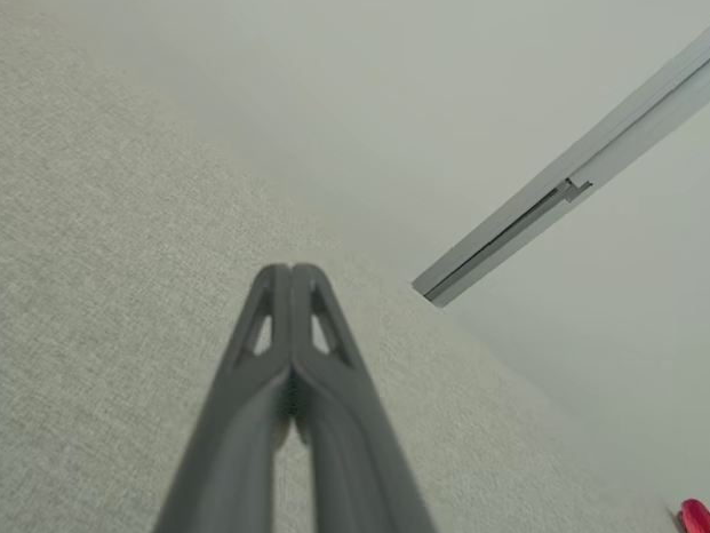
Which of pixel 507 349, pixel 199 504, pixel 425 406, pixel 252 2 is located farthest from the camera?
pixel 507 349

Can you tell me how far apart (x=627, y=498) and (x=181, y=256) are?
431 millimetres

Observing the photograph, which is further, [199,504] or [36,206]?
[36,206]

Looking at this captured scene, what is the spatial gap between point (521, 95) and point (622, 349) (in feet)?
1.351

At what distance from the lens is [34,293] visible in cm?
21.6

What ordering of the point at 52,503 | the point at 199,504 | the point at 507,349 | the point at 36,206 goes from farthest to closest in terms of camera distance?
the point at 507,349 > the point at 36,206 > the point at 52,503 > the point at 199,504

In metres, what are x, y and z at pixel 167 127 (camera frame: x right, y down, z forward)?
(-0.135, -0.100, 0.390)

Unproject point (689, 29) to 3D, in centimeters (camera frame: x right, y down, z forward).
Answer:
(37.0, -26.4, 63.7)

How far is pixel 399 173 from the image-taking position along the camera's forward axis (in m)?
0.746

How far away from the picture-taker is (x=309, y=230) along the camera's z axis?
42.8 centimetres

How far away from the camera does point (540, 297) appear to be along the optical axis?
827 mm

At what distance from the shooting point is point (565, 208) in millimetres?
756

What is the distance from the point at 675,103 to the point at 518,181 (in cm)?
19.4

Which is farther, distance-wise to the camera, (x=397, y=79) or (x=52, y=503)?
(x=397, y=79)

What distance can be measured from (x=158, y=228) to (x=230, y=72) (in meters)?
0.467

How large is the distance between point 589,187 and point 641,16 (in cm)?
20.6

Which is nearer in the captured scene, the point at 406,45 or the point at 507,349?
the point at 406,45

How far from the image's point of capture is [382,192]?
2.499ft

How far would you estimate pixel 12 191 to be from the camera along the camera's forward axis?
24.1 cm

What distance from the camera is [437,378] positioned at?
392 mm

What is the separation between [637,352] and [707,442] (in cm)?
21.1

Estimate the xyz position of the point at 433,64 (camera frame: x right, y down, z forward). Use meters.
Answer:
(0.094, -0.243, 0.674)

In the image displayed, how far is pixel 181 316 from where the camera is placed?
262 mm
